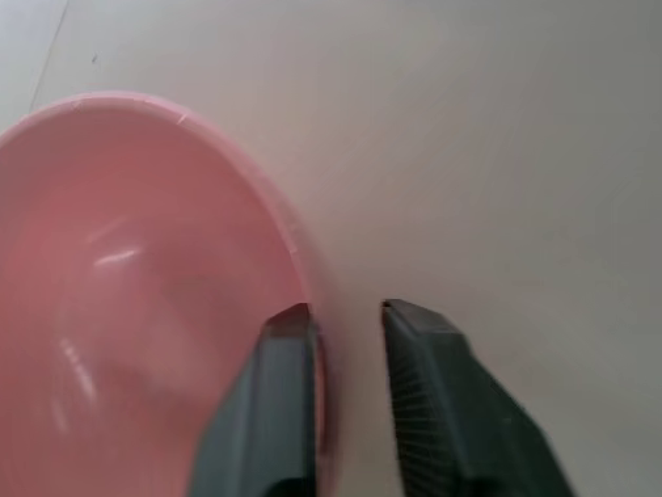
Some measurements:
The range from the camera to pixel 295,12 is 0.166 meters.
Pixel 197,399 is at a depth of 0.149 meters.
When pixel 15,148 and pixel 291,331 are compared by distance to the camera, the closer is pixel 291,331.
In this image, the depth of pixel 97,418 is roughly 0.156 meters.
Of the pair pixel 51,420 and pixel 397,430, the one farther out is pixel 51,420.
